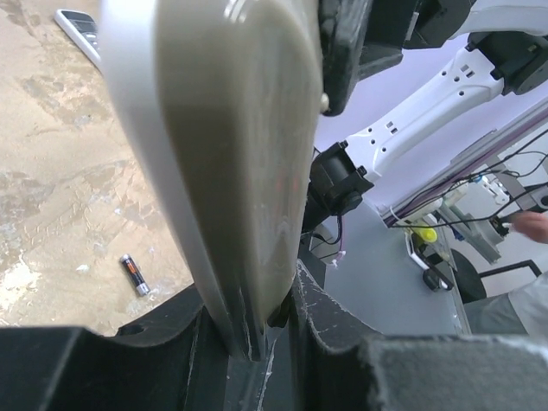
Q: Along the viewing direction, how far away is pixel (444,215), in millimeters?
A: 1288 millimeters
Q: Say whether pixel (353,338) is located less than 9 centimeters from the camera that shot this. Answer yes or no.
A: Yes
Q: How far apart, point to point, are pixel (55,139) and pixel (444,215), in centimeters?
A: 129.4 centimeters
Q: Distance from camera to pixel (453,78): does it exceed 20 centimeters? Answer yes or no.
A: Yes
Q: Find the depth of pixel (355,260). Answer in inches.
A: 24.4 inches
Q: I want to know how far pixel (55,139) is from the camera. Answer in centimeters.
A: 35.8 centimeters
